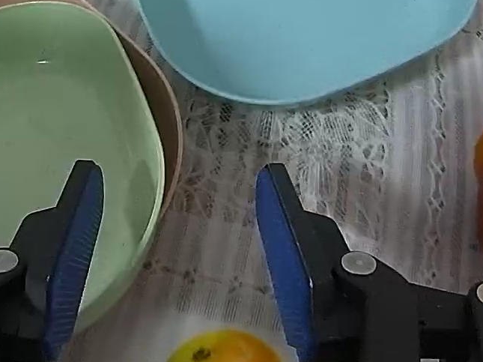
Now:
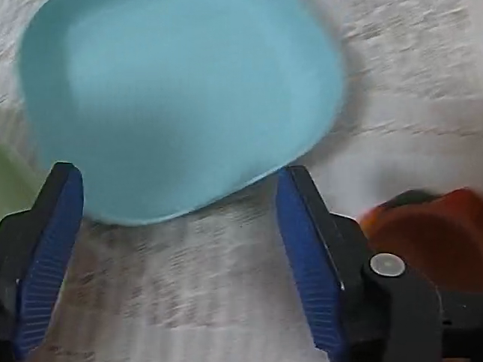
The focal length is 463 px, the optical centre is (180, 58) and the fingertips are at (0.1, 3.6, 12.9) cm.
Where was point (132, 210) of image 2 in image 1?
[256, 91]
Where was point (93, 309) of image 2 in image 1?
[200, 216]
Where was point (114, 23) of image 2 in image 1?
out of view
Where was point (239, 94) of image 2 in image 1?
out of view
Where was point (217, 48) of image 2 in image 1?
out of view
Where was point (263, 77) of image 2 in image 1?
out of view
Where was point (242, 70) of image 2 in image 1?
out of view
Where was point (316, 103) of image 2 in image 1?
out of view
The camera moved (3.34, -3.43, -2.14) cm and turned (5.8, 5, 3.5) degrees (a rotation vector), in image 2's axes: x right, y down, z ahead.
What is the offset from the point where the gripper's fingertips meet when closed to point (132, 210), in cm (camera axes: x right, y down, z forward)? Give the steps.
Match in image 1: (256, 91)
Lens distortion: small
Corrected for the turn = (256, 91) rotated by (-5.8, -5, -3.5) degrees = (219, 134)
Disparity in x = 219 − 132 = 87 px
Pixels from centre = 219 − 180 = 39 px
Depth = (focal length × move right − pixels from centre × move ahead) ÷ disparity = (463 × 3.34 − 39 × (-2.14)) ÷ 87 = (1546.42 − (-83.46)) ÷ 87 = 1629.88 ÷ 87 = 18.7 cm
Right of the camera ≈ -2.0 cm
Down from the camera ≈ 6.4 cm
From the fingertips = (right, down, depth) − fingertips = (-2.0, 6.4, 18.7) − (0.1, 3.6, 12.9) = (-2.1, 2.8, 5.8) cm
Between the fingers? no
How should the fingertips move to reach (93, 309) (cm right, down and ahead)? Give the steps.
Match in image 1: (200, 216)
Lens distortion: too large to triangulate
Estimated depth ≈ 16.9 cm
Right of the camera ≈ -3.6 cm
Down from the camera ≈ 10.4 cm
From the fingertips = (right, down, depth) − fingertips = (-3.6, 10.4, 16.9) − (0.1, 3.6, 12.9) = (-3.7, 6.8, 4.0) cm
Between the fingers? no
